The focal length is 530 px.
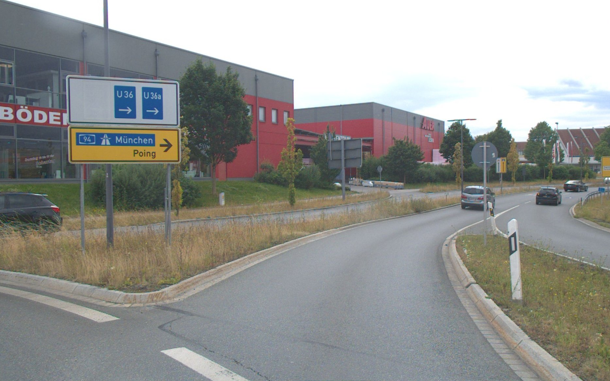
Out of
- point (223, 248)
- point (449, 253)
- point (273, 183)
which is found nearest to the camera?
point (223, 248)

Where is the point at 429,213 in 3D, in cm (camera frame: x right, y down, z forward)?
(762, 131, 3223)

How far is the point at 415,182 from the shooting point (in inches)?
2933

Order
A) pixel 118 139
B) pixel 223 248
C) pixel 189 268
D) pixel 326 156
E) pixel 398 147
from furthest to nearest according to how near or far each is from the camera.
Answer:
pixel 398 147 > pixel 326 156 > pixel 223 248 > pixel 118 139 > pixel 189 268

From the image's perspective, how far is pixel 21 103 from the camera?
35419 mm

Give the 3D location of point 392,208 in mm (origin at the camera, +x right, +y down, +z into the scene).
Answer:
(4966, 997, 29919)

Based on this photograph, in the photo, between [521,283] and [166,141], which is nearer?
[521,283]

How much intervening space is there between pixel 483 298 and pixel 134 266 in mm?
5557

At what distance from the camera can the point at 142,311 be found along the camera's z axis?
270 inches

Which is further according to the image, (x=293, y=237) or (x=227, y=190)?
(x=227, y=190)

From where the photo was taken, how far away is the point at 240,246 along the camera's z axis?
498 inches

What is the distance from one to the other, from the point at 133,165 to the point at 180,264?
108 inches

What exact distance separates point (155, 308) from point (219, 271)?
278 cm

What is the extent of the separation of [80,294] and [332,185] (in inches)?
1954

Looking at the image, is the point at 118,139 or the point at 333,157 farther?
the point at 333,157

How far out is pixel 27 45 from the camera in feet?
32.1

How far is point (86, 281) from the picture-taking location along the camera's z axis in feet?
27.2

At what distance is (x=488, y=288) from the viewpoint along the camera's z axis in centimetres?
820

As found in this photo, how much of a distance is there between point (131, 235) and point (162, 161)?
4.35m

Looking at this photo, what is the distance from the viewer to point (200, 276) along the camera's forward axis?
8959mm

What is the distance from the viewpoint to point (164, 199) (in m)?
32.1

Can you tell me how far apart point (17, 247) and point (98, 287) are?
459 cm

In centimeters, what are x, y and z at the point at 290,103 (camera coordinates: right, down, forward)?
(-169, -938, 5980)
